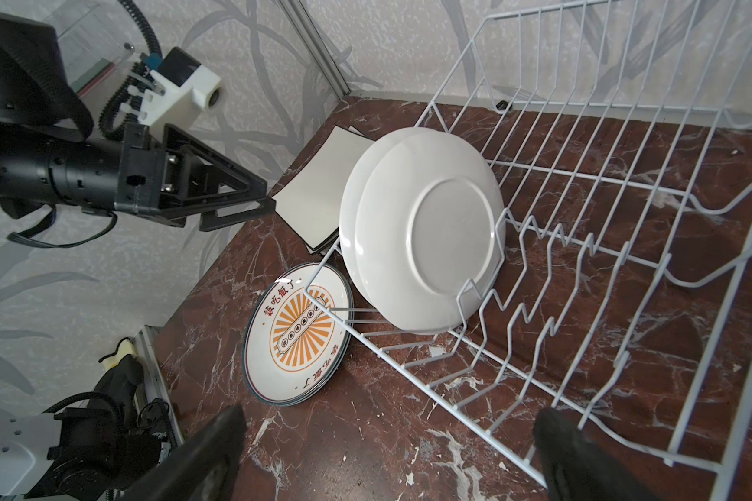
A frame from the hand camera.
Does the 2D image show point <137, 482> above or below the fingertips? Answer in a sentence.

In the 2D image, point <137, 482> is below the fingertips.

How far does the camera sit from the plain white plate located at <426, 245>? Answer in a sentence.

The estimated depth of the plain white plate located at <426, 245> from the camera is 27.6 cm.

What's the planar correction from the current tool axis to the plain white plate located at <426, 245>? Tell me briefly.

It's 4.2 cm to the right and 3.2 cm down.

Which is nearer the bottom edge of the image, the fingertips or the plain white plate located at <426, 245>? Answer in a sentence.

The fingertips are nearer the bottom of the image than the plain white plate located at <426, 245>.

